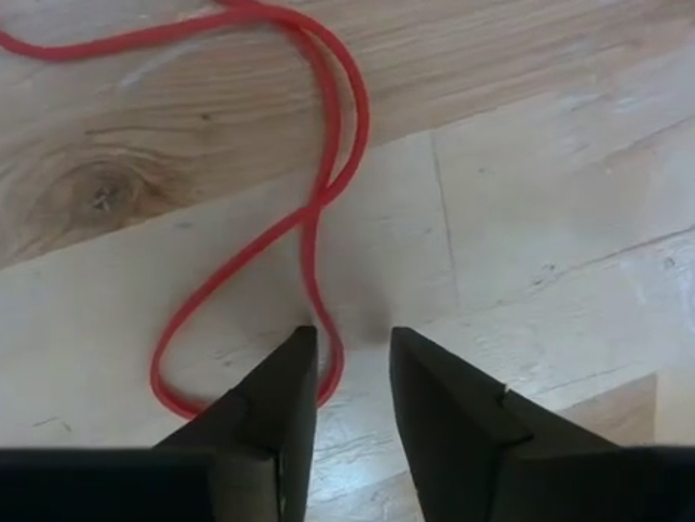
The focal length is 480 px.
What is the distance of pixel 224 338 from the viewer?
0.271ft

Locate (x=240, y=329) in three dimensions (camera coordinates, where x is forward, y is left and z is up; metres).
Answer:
(0.084, 0.019, -0.012)

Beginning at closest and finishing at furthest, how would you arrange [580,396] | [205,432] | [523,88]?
[205,432] → [523,88] → [580,396]

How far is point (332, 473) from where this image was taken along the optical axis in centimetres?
10.5

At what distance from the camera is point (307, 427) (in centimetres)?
7.8

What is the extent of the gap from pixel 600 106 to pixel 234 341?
0.07 m

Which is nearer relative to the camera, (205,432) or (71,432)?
(205,432)

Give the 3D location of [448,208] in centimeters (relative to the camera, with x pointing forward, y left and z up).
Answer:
(8.1, -1.6, 0.9)

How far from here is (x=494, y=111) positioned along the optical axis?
3.17 inches

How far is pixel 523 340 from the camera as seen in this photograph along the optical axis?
0.10 m

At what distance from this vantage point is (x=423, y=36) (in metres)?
0.07

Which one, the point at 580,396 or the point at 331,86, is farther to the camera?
the point at 580,396

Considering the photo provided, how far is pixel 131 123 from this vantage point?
0.221 feet

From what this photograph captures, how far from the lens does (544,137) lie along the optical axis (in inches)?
3.33

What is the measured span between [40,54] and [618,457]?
0.08m

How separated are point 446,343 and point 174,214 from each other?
5.5 cm

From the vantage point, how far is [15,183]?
0.217 ft

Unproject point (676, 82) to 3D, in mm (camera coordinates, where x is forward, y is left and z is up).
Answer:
(87, -57, 31)

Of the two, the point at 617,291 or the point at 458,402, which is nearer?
the point at 458,402

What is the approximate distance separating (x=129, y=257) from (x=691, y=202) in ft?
0.33

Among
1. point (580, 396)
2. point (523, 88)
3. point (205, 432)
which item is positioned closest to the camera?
point (205, 432)

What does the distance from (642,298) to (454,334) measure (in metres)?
0.04

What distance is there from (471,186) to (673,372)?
68 mm
